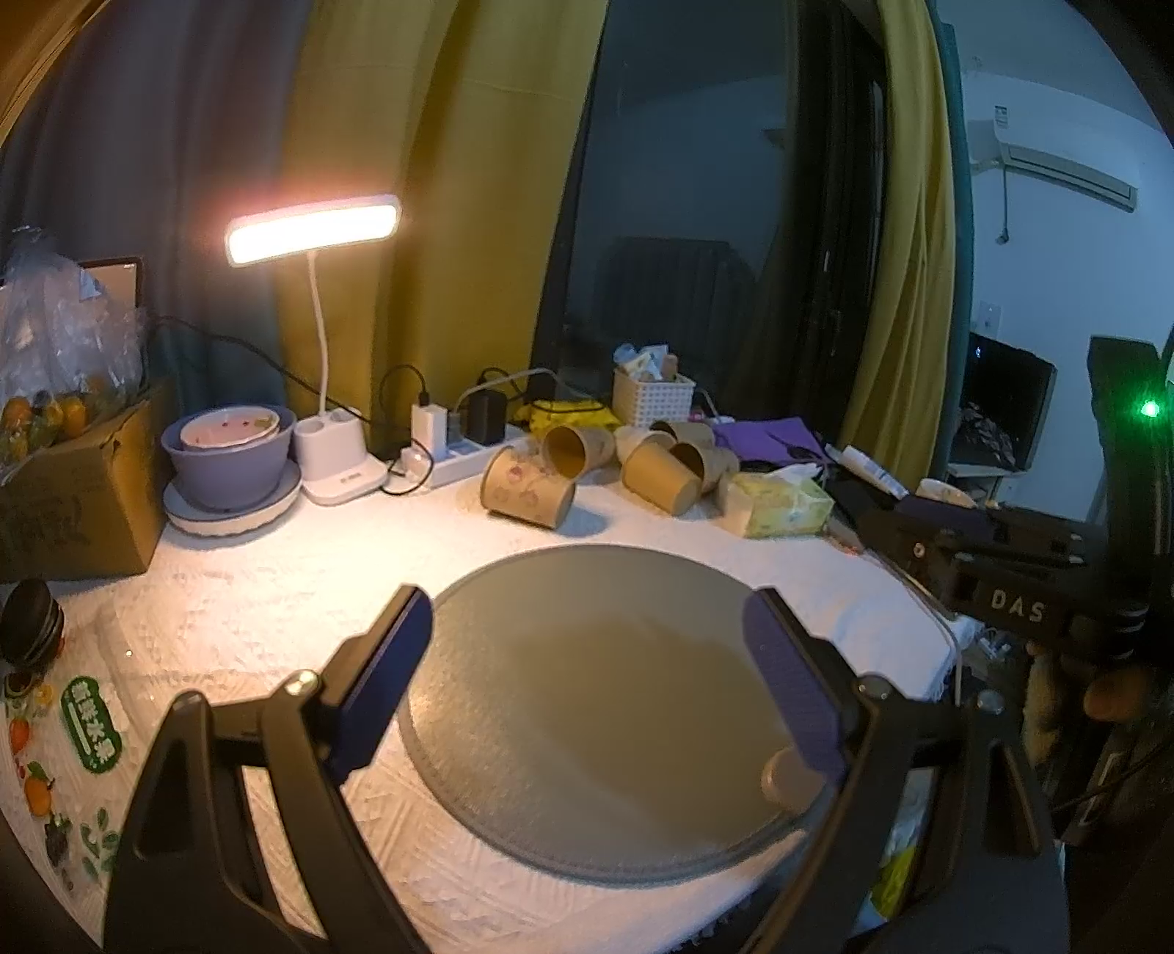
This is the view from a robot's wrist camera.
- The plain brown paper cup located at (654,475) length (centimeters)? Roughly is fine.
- 10 cm
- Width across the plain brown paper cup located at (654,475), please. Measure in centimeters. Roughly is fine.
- 6 cm
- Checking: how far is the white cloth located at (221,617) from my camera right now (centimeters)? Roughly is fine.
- 26 cm
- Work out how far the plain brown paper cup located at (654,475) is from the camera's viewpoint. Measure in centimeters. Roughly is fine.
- 52 cm
